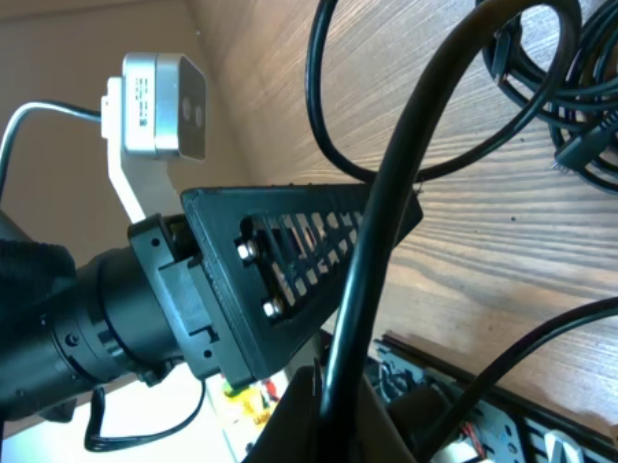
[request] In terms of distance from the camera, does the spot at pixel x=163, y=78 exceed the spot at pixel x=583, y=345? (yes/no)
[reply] No.
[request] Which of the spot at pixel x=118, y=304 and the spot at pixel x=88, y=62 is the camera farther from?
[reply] The spot at pixel x=88, y=62.
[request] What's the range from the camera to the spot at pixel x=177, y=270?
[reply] Approx. 158 mm.
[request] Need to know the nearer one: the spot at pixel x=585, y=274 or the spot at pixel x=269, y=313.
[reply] The spot at pixel x=269, y=313.
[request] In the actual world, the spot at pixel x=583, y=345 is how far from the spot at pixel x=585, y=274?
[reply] Approx. 58 mm.
